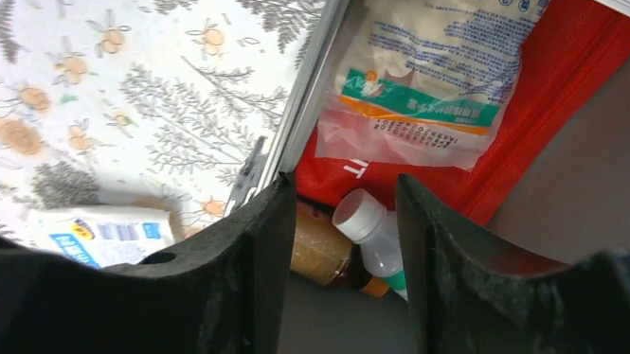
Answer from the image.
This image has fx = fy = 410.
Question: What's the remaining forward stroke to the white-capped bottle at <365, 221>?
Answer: 3.6 centimetres

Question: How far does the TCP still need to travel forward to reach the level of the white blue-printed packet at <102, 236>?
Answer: 5.1 centimetres

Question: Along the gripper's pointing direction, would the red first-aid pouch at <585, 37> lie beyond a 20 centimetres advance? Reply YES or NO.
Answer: NO

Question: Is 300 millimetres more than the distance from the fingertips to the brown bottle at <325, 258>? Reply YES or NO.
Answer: YES

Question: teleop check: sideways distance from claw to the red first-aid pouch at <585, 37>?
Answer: Right 11.5 centimetres

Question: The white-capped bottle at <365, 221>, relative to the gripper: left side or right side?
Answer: Right

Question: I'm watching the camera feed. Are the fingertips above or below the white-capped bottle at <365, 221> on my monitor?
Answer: Above

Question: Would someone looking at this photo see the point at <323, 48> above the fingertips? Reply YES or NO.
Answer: YES

